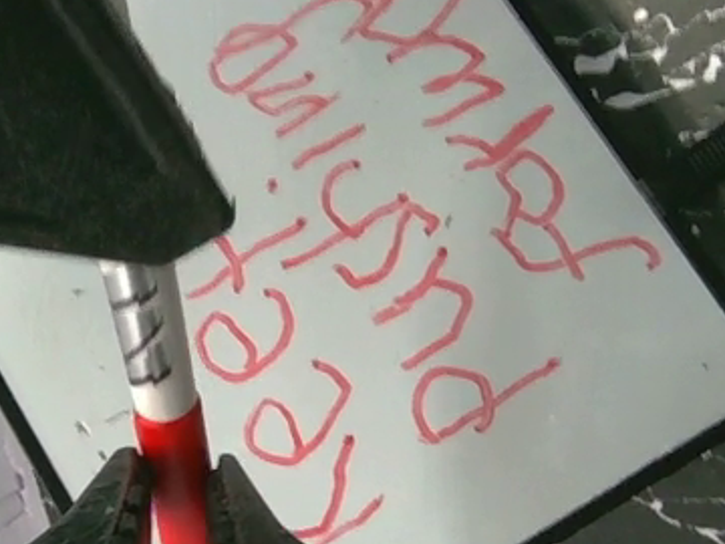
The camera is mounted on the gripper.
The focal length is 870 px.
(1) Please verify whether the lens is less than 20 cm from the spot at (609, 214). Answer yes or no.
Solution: No.
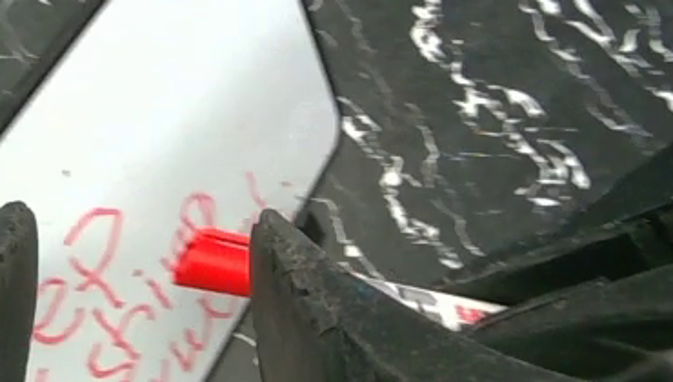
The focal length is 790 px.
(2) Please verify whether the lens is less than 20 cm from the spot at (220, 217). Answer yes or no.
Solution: No.
